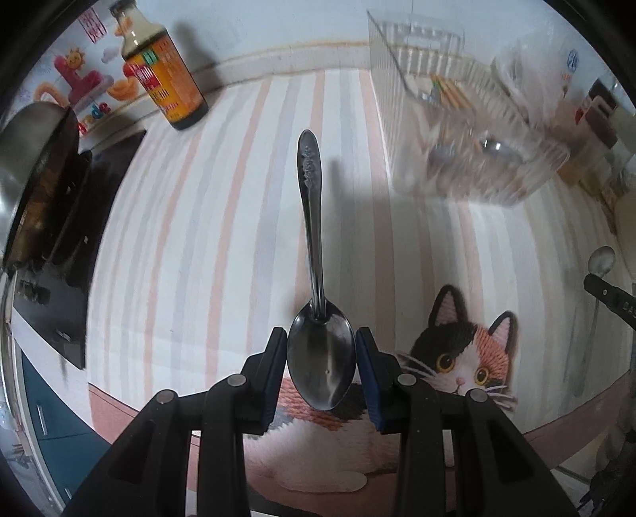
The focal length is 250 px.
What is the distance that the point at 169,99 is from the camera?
0.217 metres

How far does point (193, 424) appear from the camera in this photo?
6.2 centimetres

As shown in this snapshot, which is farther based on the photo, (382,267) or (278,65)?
(278,65)

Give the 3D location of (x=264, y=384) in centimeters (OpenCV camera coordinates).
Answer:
(-1.9, 4.0, 7.7)

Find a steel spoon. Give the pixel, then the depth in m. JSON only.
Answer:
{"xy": [314, 254], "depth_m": 0.115}

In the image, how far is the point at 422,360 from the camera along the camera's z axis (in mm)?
169

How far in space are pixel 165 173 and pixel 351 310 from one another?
281mm

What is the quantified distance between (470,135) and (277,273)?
0.180 meters

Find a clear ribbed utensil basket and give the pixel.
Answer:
[469,131]

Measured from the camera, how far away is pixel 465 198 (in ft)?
0.638

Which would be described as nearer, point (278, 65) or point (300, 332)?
point (300, 332)

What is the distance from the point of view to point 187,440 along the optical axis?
0.058 metres

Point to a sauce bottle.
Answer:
[163,75]

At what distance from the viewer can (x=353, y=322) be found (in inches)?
7.24

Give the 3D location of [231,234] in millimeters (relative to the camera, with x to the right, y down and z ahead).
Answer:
(-82, -33, 216)

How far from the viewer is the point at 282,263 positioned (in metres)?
0.202

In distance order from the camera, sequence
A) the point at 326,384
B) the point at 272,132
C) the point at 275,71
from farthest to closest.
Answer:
the point at 275,71, the point at 272,132, the point at 326,384

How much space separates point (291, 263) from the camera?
0.201 metres

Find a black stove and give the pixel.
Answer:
[59,222]

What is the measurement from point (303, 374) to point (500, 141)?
18.9 cm

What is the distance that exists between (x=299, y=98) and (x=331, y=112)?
0.184ft
